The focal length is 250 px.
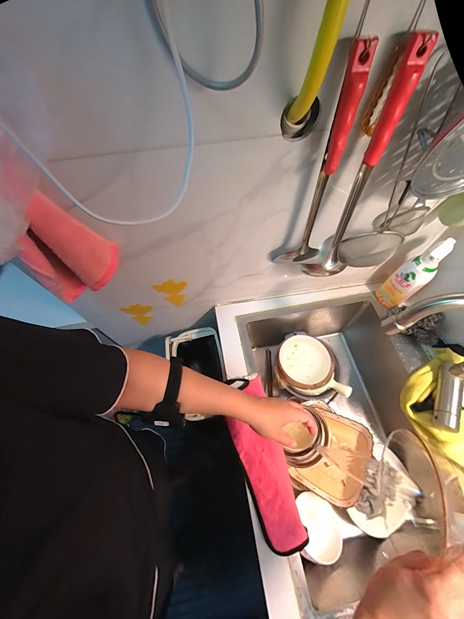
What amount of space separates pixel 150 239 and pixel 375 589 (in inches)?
21.99

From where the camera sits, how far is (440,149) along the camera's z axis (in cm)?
30.8

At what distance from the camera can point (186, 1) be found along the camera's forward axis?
20.3cm

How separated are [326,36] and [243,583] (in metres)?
1.586

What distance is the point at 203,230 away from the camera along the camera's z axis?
440 millimetres

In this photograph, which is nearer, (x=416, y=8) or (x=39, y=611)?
(x=39, y=611)

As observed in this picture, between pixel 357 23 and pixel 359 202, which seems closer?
pixel 357 23

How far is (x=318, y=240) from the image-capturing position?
0.515m

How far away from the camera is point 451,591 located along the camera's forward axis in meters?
0.246

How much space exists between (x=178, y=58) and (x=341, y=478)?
2.696ft

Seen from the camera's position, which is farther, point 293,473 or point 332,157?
point 293,473

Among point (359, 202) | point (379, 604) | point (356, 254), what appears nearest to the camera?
point (379, 604)

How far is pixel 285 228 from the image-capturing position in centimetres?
46.9

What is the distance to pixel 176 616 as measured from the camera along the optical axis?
96.1 centimetres

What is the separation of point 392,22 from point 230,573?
161.6 cm

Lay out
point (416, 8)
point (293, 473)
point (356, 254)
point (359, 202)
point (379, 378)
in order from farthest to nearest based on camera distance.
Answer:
point (379, 378) → point (293, 473) → point (356, 254) → point (359, 202) → point (416, 8)

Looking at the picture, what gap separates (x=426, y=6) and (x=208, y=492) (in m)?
1.512

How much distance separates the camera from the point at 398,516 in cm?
59.1

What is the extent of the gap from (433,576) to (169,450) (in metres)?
1.070

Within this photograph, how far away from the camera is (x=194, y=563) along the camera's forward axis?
105.1 cm

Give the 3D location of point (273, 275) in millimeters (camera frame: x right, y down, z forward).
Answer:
(102, -85, 605)

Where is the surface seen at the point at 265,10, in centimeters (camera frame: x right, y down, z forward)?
(2.8, -24.3, 19.9)

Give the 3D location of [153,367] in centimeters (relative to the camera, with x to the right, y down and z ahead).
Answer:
(-11.4, 8.5, 35.8)
